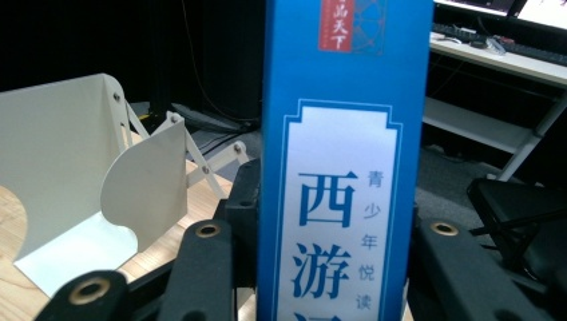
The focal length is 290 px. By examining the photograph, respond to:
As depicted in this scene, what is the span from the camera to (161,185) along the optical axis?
30.0cm

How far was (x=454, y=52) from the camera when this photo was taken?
3.961ft

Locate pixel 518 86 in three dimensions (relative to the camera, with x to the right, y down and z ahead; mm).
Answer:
(1210, -381, 1484)

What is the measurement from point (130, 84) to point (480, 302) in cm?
175.0

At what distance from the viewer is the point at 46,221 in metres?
0.310

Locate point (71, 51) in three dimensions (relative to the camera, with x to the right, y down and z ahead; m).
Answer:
(-0.894, -0.460, 1.220)

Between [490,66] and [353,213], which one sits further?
[490,66]

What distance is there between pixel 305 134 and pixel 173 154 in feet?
0.865

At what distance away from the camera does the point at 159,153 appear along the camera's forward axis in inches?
10.98

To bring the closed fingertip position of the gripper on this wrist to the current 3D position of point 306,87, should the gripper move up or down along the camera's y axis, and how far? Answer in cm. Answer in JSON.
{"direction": "up", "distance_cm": 2.1}

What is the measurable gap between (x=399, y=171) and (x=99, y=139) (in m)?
0.352

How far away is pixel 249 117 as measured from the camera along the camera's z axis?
175.9cm

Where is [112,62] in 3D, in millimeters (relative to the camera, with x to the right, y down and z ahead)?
(-819, -473, 1392)

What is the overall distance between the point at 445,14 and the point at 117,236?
1729 mm

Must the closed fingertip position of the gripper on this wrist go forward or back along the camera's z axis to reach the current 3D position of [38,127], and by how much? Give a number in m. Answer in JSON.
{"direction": "forward", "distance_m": 0.156}

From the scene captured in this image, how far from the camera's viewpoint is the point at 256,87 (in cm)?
164.0

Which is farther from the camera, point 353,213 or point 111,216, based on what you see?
point 111,216

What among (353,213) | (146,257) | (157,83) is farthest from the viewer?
(157,83)

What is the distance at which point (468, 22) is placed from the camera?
56.47 inches

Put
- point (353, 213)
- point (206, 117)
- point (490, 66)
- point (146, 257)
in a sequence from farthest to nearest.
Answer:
point (206, 117) > point (490, 66) > point (146, 257) > point (353, 213)

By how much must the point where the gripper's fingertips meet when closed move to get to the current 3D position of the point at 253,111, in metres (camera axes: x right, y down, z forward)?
(-0.185, -0.295, 1.620)

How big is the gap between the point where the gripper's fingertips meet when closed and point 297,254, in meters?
0.051

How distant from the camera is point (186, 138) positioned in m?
0.305

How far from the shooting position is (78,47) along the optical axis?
123.7cm

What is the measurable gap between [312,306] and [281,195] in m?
0.027

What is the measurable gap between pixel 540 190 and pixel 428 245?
4.022 feet
